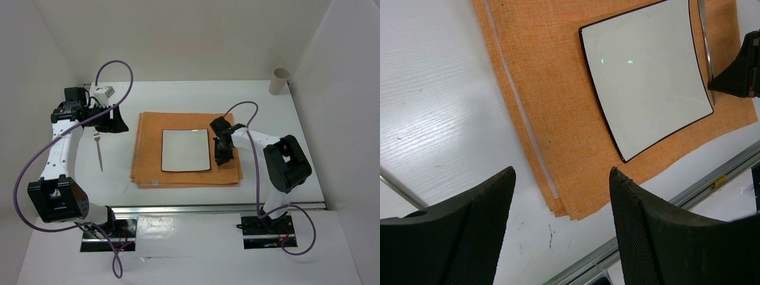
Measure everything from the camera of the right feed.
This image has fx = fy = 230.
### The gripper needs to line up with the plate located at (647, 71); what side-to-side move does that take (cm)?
13.1 cm right.

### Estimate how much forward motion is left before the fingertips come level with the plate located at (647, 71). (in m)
Approximately 0.253 m.

